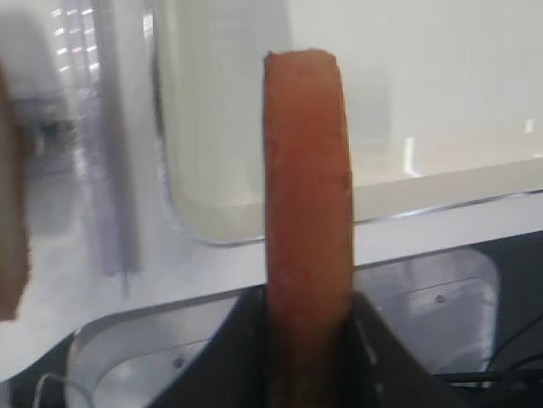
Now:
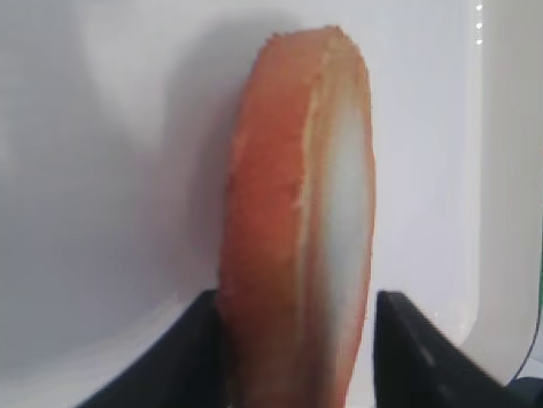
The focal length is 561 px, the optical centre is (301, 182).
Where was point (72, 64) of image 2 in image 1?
out of view
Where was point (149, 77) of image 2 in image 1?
out of view
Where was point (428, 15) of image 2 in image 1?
out of view
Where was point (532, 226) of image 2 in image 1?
out of view
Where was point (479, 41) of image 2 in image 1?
out of view
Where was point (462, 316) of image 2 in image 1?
out of view
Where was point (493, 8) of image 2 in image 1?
out of view
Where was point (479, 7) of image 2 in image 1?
out of view
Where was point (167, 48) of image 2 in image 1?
out of view
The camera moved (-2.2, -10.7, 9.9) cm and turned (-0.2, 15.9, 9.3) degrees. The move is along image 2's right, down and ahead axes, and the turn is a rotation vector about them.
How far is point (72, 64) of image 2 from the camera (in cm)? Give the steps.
In image 1: out of view, so can't triangulate
Depth by eye ≈ 12.9 cm
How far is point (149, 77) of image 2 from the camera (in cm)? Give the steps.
In image 1: out of view, so can't triangulate
Depth by eye ≈ 14.0 cm
